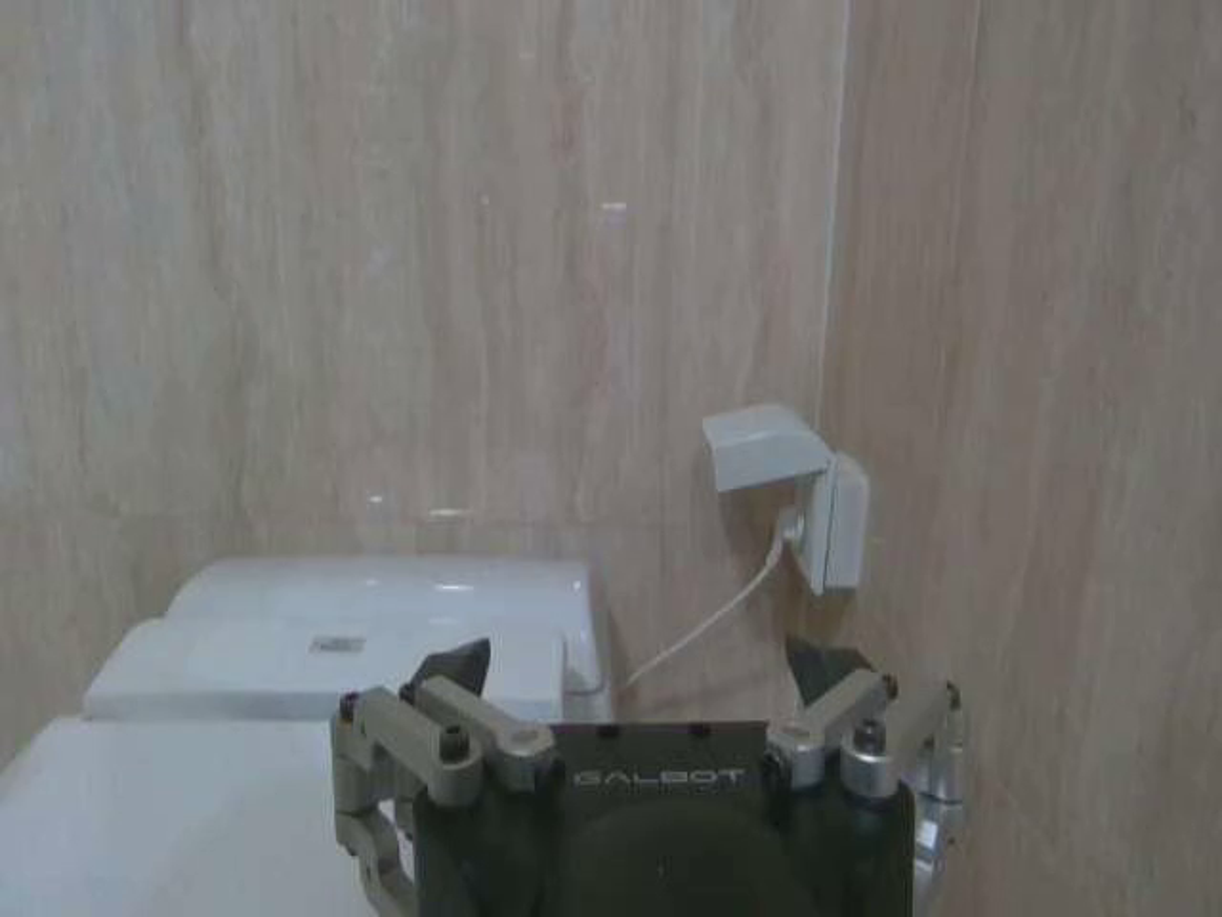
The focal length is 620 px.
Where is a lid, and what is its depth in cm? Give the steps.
Pixel: (193, 667)
Edge pixels: (104, 668), (562, 670)
Size in the image = √((562 − 104)² + (670 − 668)²) = 458 px
Real size ≈ 37.0 cm
Depth = focal length × real size / size in the image = 620 × 37.0 / 458 = 50.1 cm
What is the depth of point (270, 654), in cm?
51.2
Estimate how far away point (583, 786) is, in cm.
13.5
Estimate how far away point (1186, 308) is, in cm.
29.8
